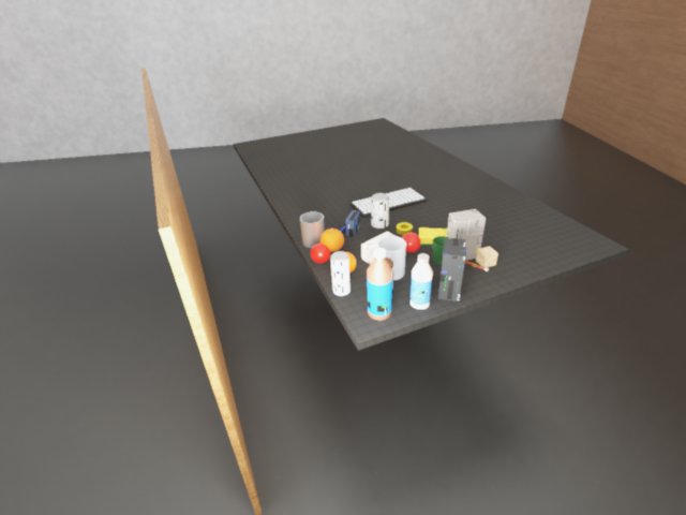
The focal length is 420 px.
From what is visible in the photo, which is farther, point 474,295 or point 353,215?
point 353,215

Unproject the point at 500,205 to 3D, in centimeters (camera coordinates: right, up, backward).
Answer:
(64.6, 21.4, -171.7)

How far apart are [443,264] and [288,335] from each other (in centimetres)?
104.6

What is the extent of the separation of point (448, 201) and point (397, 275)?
598mm

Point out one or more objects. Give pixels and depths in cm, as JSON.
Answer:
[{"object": "bottle", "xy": [379, 287], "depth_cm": 111.9}, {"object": "keyboard", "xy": [396, 202], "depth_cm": 174.5}, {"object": "box", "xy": [467, 230], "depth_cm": 133.9}, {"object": "can", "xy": [340, 273], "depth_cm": 122.9}]

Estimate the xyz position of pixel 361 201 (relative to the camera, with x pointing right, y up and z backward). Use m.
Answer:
(0.080, 0.239, -1.770)

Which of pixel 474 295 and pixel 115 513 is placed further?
pixel 115 513

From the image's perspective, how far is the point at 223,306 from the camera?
219.8 cm

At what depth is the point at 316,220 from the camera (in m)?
1.540

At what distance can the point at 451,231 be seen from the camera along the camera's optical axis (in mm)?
1369

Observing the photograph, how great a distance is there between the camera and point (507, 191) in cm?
181.9

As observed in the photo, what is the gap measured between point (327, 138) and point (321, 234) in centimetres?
118.2

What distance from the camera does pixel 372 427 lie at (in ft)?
5.174

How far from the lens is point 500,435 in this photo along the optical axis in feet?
5.017

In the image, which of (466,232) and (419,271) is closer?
(419,271)

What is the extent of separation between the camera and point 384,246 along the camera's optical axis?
1.359 m

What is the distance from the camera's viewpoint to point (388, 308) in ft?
3.852

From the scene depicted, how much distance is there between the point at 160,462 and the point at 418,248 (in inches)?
47.17
